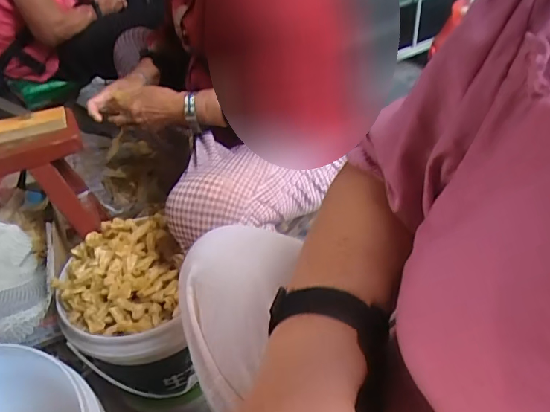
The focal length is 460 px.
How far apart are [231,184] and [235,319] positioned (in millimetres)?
236

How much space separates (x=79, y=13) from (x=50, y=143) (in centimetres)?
60.7

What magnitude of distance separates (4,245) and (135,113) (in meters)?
0.303

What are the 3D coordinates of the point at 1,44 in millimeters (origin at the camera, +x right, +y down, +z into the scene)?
(-713, -421, 1189)

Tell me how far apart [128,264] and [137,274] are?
0.021 meters

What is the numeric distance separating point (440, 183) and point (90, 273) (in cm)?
58.2

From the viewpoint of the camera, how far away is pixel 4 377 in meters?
0.575

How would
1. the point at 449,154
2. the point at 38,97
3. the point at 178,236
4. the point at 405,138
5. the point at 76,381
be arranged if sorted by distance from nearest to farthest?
the point at 449,154, the point at 405,138, the point at 76,381, the point at 178,236, the point at 38,97

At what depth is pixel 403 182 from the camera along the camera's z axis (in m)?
0.310

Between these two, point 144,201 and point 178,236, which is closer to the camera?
point 178,236

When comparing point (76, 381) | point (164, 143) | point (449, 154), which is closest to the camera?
point (449, 154)

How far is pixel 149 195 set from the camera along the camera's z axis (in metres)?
1.201

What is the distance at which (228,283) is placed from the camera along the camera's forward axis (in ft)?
1.533

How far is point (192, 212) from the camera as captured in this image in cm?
62.2

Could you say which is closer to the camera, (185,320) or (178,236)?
(185,320)

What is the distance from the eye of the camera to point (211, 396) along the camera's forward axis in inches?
20.11

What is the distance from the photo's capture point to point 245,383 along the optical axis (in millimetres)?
470

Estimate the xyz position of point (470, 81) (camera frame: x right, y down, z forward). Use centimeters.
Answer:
(10.8, -6.9, 25.8)

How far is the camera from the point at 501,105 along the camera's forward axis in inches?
9.09

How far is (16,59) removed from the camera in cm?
119.6

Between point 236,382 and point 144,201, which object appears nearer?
point 236,382

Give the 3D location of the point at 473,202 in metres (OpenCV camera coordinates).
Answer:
(0.103, -0.002, 0.242)

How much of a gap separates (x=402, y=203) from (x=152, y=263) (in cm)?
50.5
